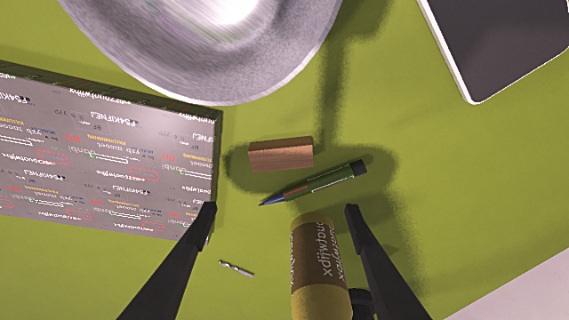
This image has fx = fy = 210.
Quick check: fingertips to the box located at (103, 155), along the approach axis, how far?
(A) 84 mm
(B) 52 mm
B
In the direction the gripper is pointing, how far off is the block located at (281, 154)?
(A) 29 mm
(B) 58 mm
B
For alignment with the marker, what lateral step should the arm take?
(A) left by 38 mm
(B) right by 38 mm
B
